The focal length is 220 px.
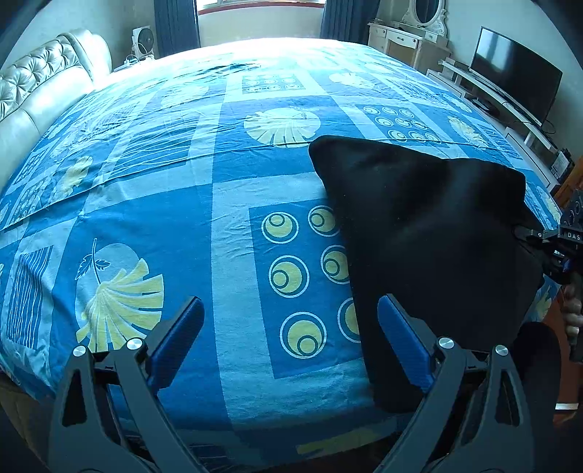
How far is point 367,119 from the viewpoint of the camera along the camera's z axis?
355 millimetres

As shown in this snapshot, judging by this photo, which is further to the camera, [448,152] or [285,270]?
[448,152]

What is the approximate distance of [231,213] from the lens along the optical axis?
22.3 cm

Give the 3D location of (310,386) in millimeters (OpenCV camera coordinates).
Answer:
(15, 111, 138)

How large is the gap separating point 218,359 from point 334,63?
2.866 feet

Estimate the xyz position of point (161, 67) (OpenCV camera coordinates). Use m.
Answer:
(-0.636, -0.833, 0.731)

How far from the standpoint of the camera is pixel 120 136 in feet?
1.112

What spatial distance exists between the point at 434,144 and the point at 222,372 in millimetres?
456

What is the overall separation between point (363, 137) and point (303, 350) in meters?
0.309

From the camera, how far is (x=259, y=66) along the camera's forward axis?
56.8cm

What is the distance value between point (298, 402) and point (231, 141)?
319 mm

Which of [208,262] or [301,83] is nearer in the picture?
[208,262]

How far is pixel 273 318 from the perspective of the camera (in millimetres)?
168

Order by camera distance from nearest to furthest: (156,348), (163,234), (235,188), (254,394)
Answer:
(156,348) < (254,394) < (163,234) < (235,188)

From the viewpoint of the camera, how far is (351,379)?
14.0 cm

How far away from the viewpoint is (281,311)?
171 millimetres

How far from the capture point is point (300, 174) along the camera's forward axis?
0.259 m

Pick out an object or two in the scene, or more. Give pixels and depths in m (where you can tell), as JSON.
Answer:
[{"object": "bed", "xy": [233, 226], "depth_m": 0.214}, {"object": "pants", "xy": [430, 240], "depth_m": 0.161}, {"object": "television", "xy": [517, 69]}, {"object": "tufted headboard", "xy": [40, 84]}]
